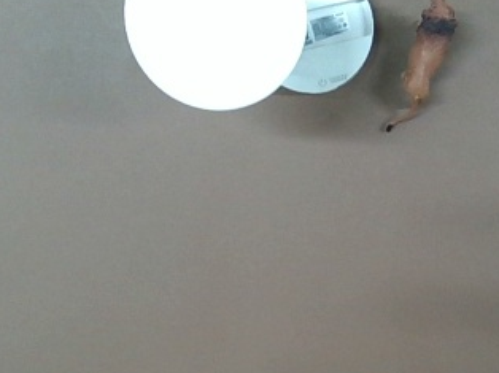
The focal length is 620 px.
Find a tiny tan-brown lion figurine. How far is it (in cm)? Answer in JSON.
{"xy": [436, 26], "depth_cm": 53.4}
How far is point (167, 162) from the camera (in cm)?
64.1
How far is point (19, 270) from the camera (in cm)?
67.3
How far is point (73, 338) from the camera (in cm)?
68.8
